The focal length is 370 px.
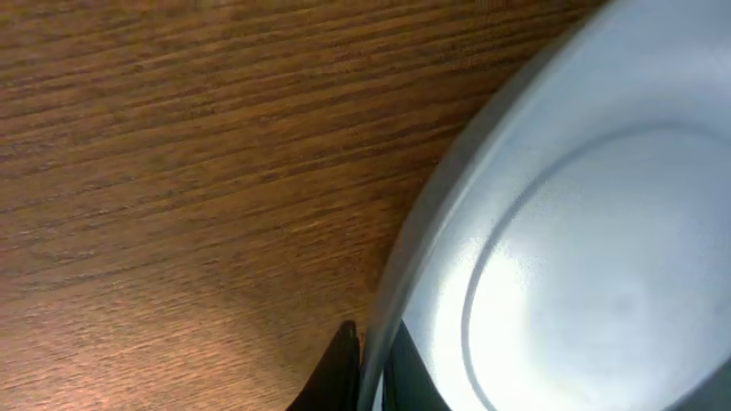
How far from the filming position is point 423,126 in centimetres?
9.7

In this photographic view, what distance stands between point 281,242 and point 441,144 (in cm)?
5.0

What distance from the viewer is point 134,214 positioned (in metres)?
0.09

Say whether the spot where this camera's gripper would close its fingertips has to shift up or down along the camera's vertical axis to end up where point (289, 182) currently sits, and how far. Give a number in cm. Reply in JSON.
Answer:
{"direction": "up", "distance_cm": 4.0}

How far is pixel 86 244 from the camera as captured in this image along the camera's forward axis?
3.52 inches

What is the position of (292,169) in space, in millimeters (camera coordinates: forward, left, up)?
(94, 17, 9)

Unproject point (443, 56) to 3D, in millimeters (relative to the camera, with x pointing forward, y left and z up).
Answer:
(93, -21, 37)

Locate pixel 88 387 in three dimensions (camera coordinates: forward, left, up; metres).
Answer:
(0.099, 0.074, -0.049)

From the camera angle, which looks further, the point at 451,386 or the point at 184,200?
the point at 451,386

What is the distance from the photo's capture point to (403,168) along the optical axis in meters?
0.10

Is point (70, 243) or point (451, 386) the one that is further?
point (451, 386)

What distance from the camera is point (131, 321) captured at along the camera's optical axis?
0.316ft

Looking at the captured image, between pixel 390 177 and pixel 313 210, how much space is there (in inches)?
0.87

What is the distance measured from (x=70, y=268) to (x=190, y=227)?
3.0cm

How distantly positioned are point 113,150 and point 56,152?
0.039ft

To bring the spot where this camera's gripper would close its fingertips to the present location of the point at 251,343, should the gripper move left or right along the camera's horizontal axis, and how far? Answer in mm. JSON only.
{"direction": "left", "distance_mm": 31}

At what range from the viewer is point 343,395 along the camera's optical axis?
6.5 centimetres

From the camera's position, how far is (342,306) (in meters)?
0.11

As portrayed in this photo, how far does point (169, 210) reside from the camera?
91mm

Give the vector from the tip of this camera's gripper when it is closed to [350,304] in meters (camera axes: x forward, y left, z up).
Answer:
(0.012, 0.003, 0.006)

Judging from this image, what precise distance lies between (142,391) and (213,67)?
0.293ft

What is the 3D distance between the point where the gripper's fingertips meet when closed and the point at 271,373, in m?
0.03

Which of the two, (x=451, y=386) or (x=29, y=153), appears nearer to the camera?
(x=29, y=153)

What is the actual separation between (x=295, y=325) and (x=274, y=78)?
6.7cm

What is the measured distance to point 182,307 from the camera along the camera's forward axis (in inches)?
3.85
